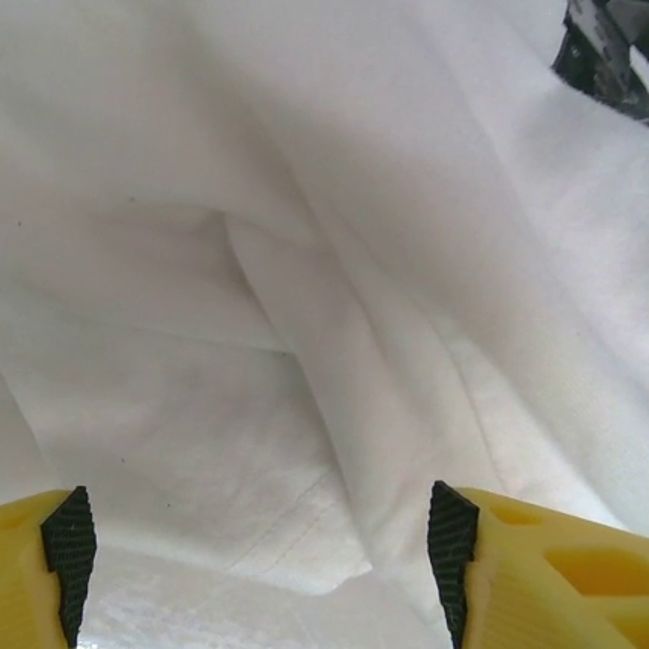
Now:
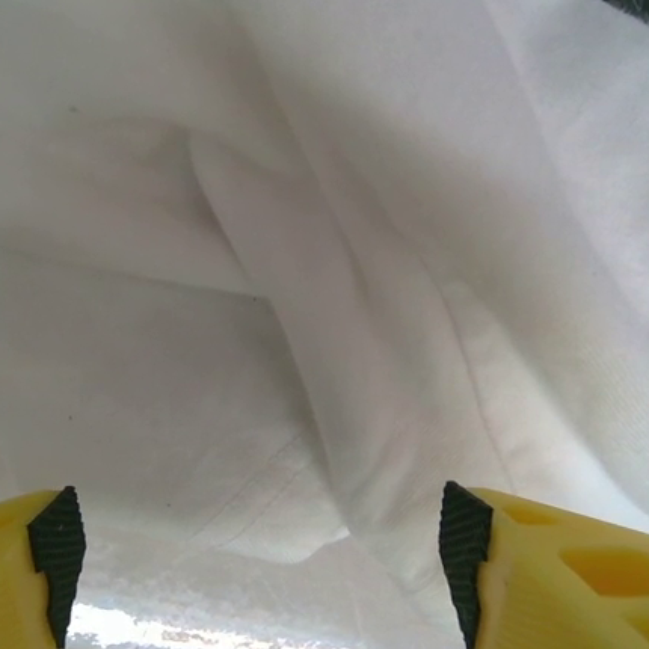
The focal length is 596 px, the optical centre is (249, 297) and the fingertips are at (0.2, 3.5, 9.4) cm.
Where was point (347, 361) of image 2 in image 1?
[367, 409]
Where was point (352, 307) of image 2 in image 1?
[370, 360]
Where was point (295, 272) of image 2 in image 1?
[319, 331]
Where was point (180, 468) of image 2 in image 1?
[218, 505]
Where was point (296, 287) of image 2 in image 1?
[320, 344]
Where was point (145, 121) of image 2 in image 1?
[190, 206]
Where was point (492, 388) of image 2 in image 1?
[500, 434]
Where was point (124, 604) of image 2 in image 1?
[167, 631]
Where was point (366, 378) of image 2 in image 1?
[384, 423]
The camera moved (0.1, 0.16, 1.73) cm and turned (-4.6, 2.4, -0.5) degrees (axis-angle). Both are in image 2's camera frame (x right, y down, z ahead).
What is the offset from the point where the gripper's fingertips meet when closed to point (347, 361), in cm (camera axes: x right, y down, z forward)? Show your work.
Match in image 1: (367, 409)
Lens distortion: small
Without the rotation = (367, 409) rotated by (4.6, -2.4, 0.5) degrees = (339, 360)
Parallax in x = 339 - 347 = -8 px, too small to triangulate
Estimated depth ≈ 12.0 cm
Right of the camera = (x - centre x) · depth / focal length = (347 - 249) · 12.0 / 596 = 2.0 cm
Down from the camera = (y - centre y) · depth / focal length = (361 - 297) · 12.0 / 596 = 1.3 cm
From the fingertips = (right, down, depth) - fingertips = (2.0, 1.3, 12.0) - (0.2, 3.5, 9.4) = (1.8, -2.2, 2.6) cm
Between the fingers? no
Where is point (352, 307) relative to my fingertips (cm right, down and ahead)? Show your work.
Match in image 1: (370, 360)
Lens distortion: small
Without the rotation = (370, 360) rotated by (4.6, -2.4, 0.5) degrees = (343, 313)
Parallax in x = 343 - 352 = -9 px, too small to triangulate
Estimated depth ≈ 12.1 cm
Right of the camera = (x - centre x) · depth / focal length = (352 - 249) · 12.1 / 596 = 2.1 cm
Down from the camera = (y - centre y) · depth / focal length = (307 - 297) · 12.1 / 596 = 0.2 cm
From the fingertips = (right, down, depth) - fingertips = (2.1, 0.2, 12.1) - (0.2, 3.5, 9.4) = (1.9, -3.3, 2.7) cm
Between the fingers? no
